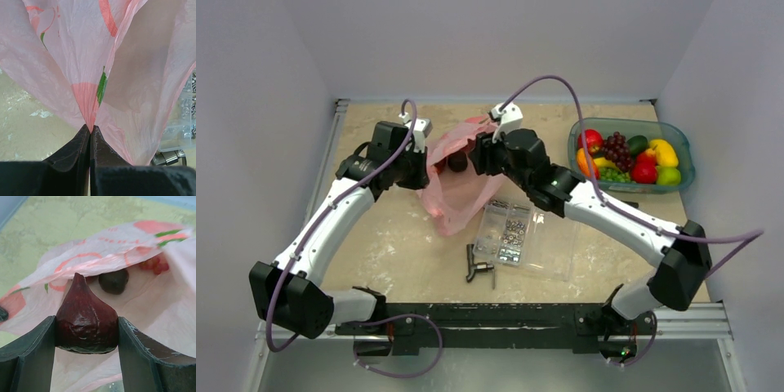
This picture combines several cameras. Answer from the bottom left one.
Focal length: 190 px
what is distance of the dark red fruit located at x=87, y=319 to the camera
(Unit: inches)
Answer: 4.9 in
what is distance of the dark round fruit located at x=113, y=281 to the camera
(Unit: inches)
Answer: 15.5 in
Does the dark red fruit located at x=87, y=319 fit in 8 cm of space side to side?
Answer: Yes
